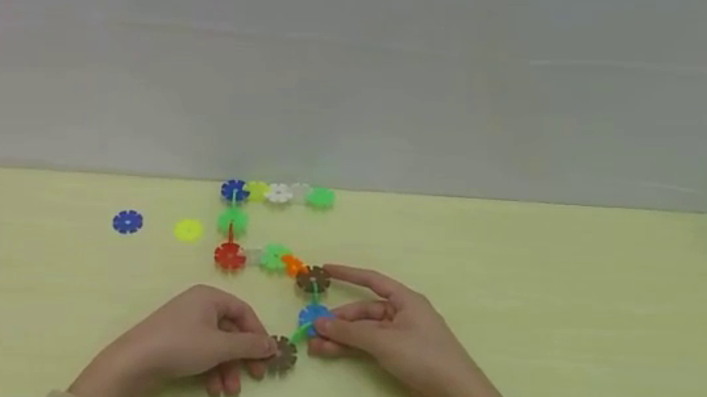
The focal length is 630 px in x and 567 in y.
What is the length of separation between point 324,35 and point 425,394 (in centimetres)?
33.9

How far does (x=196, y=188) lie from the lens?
0.68 metres

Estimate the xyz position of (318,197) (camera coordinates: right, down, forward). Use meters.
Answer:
(-0.038, -0.001, 0.689)

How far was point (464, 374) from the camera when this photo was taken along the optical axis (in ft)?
1.73

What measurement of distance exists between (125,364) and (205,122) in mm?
277

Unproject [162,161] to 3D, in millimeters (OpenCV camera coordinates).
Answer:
(-204, -42, 660)

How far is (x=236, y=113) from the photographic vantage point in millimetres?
623

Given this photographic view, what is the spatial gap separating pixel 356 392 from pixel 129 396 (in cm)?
19.8

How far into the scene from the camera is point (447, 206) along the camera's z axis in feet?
2.38

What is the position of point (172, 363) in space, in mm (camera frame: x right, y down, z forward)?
(-138, 140, 483)

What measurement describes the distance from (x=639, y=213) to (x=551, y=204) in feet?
0.30

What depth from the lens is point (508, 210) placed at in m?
0.73

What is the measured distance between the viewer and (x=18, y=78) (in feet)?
1.86

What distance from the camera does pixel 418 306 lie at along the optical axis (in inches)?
22.58

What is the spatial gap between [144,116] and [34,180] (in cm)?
16.4

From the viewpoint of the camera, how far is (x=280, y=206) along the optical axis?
0.68 m

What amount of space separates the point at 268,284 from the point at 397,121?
0.728 ft

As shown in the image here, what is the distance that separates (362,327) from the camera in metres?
0.56
